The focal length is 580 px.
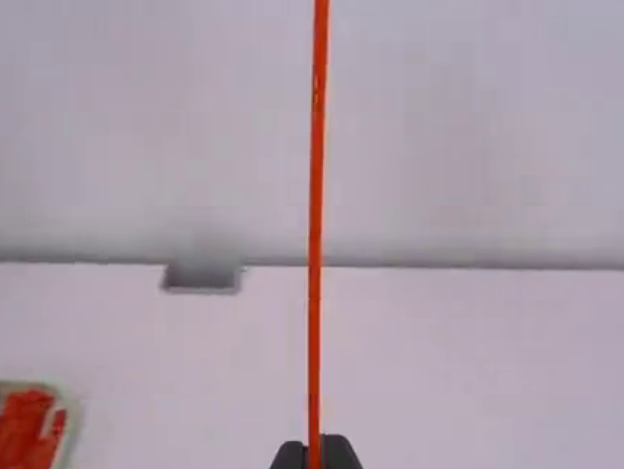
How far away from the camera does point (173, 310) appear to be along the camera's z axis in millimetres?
459

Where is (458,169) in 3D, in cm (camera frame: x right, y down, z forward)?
(11.1, -4.8, 43.8)

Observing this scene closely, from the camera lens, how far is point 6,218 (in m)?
0.49

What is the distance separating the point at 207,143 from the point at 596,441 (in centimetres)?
34.1

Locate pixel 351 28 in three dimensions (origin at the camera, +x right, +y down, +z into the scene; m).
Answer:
(0.025, -0.128, 0.366)

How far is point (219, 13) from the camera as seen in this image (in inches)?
14.29

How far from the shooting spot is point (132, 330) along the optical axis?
44.7cm

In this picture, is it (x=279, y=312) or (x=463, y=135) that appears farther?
(x=279, y=312)

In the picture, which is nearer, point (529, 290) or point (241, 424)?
point (241, 424)

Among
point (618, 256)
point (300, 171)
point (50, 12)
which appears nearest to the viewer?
point (50, 12)

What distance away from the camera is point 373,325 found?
0.45m

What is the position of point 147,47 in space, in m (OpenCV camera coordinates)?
(-0.107, -0.121, 0.380)

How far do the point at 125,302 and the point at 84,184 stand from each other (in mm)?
100

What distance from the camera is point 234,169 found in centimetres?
44.6

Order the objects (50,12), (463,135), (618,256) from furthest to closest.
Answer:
(618,256) → (463,135) → (50,12)

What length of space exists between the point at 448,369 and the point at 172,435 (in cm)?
20.1

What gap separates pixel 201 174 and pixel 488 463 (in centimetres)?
29.1

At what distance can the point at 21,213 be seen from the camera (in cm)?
48.5

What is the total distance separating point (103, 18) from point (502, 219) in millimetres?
329

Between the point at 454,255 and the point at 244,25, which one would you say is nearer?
the point at 244,25

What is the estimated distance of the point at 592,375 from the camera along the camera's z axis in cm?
41.1

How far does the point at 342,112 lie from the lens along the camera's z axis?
1.338 feet

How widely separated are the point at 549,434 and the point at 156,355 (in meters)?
0.28
